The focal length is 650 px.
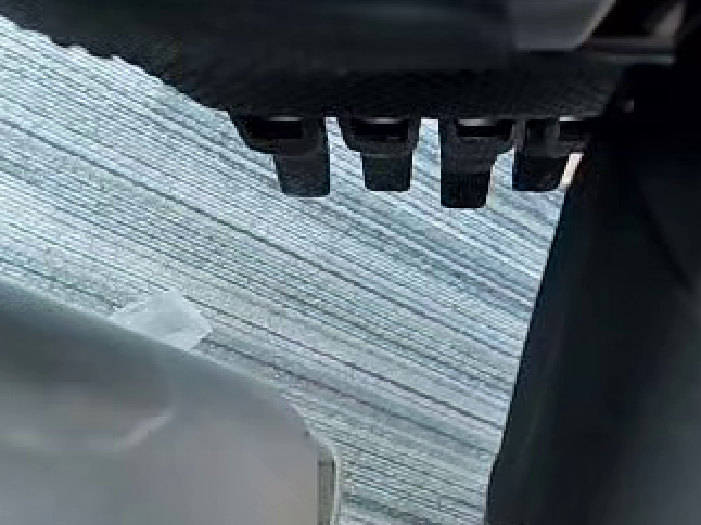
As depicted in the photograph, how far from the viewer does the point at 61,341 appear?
0.346ft

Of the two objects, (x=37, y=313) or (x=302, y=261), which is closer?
(x=37, y=313)

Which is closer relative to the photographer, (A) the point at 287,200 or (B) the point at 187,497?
(B) the point at 187,497

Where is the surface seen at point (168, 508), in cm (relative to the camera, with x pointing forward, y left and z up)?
(10.7, 3.0, -4.0)

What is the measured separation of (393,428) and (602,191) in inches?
19.73

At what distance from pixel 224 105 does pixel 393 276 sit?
47.3cm

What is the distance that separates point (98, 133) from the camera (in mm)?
505

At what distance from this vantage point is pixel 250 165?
1.747 ft

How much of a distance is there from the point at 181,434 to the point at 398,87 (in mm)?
73

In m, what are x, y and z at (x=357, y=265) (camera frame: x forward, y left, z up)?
(0.544, -0.007, -0.003)

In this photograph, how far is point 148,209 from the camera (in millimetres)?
506

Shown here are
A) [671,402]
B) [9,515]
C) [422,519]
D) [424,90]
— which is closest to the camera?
[671,402]

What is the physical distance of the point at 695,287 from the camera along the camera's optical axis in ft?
0.141

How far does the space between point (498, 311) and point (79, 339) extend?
0.501 m

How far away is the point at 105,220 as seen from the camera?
49.6 centimetres

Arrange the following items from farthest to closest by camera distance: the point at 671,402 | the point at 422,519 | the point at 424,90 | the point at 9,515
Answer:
the point at 422,519 → the point at 9,515 → the point at 424,90 → the point at 671,402

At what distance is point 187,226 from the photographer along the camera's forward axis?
0.511m

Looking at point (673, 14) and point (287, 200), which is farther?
point (287, 200)

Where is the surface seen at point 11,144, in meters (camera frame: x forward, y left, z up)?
(0.487, 0.233, 0.081)

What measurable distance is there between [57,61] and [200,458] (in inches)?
18.41

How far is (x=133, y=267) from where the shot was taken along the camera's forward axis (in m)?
0.496

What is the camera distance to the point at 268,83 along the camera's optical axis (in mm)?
69

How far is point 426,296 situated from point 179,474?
0.459 m
